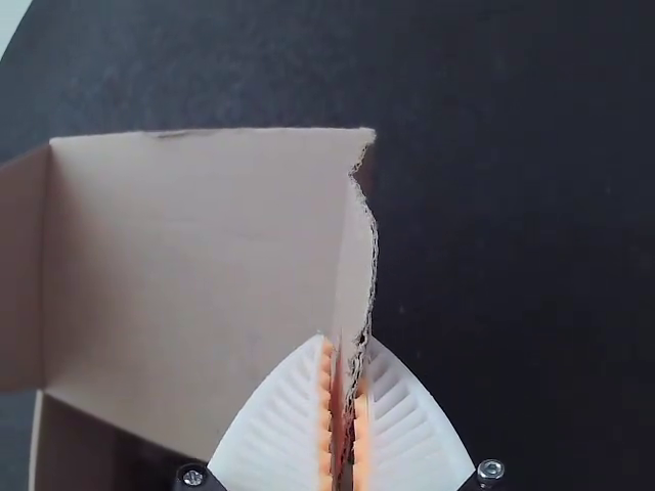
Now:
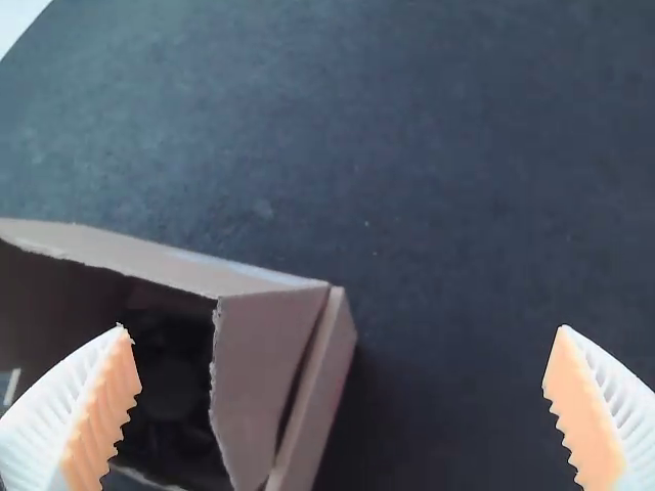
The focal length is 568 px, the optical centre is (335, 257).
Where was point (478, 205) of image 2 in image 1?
[551, 250]
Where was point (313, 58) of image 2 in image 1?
[298, 60]
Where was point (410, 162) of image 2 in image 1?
[450, 197]
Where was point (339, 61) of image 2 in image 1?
[331, 57]
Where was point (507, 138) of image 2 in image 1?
[576, 133]
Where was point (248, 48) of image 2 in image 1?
[216, 64]
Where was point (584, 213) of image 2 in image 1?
out of view
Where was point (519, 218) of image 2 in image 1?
[608, 260]
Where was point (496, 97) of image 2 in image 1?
[551, 69]
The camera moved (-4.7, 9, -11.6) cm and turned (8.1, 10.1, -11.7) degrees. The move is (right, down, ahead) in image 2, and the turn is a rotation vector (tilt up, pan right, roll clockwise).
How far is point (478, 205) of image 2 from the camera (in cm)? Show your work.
In image 1: (551, 250)
Lens distortion: too large to triangulate
Depth by eye: about 39.3 cm
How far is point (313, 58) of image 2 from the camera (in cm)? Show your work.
In image 1: (298, 60)
Lens distortion: too large to triangulate
Depth by eye: about 48.2 cm
